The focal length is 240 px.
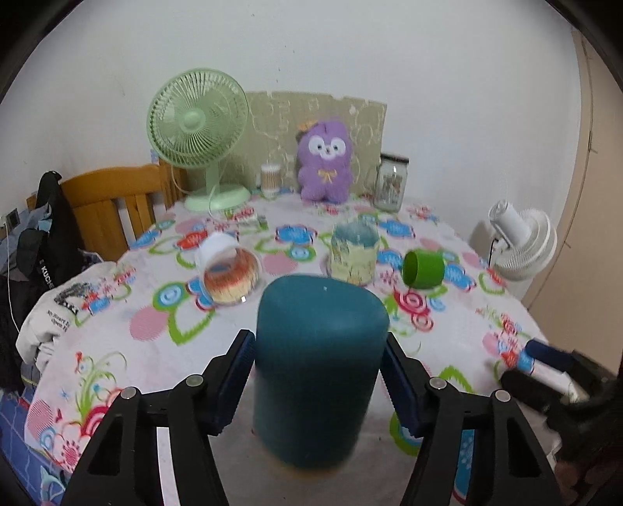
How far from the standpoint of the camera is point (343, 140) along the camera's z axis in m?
0.543

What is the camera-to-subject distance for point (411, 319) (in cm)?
27.3

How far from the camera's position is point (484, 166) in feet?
2.074

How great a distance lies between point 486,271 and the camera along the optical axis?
0.380 meters

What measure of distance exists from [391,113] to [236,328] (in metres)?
0.668

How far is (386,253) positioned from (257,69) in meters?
0.579

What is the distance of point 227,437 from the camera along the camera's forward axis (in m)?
0.149

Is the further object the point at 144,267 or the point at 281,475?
the point at 144,267

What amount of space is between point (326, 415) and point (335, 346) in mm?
38

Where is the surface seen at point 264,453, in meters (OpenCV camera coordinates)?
(-0.038, 0.140, 0.143)

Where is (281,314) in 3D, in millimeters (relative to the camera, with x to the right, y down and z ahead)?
(-12, 16, 90)

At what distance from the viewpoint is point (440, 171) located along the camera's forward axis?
651 millimetres

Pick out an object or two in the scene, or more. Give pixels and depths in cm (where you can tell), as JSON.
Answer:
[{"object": "dark teal cup", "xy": [319, 366], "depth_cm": 8.3}, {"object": "green cup", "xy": [423, 269], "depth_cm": 29.5}, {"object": "floral tablecloth", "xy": [148, 323], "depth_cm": 23.2}, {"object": "green fan", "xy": [199, 129], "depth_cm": 36.2}, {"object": "yellow-green cup", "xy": [354, 253], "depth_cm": 28.4}, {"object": "white fan", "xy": [522, 241]}]

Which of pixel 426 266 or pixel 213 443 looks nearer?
pixel 213 443

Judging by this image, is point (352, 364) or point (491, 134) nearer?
point (352, 364)

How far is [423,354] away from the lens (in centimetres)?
23.1

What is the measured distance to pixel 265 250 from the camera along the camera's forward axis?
37.9cm

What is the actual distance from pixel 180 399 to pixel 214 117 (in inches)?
18.84
